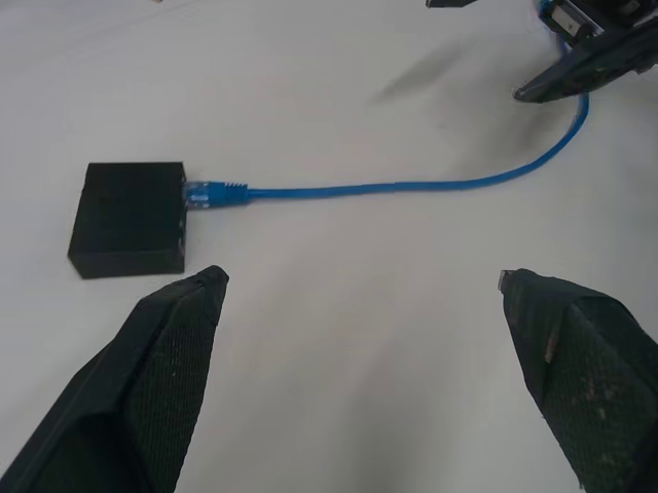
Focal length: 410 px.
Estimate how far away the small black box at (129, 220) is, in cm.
16.8
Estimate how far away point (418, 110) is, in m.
0.27
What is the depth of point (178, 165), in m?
0.20
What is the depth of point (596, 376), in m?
0.06
